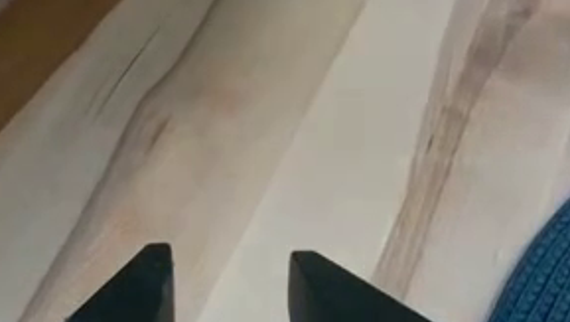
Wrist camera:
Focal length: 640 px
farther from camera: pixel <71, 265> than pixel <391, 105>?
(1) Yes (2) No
(2)
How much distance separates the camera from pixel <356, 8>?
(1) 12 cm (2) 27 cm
(2)
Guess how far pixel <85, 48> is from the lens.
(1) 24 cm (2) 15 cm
(1)
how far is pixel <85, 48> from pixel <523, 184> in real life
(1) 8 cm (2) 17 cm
(2)
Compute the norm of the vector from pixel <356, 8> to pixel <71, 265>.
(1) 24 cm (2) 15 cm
(2)
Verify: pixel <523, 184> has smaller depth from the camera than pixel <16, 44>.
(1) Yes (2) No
(2)
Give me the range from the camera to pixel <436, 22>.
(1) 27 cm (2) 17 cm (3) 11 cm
(1)
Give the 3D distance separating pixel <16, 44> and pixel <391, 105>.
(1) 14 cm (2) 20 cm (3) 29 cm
(1)
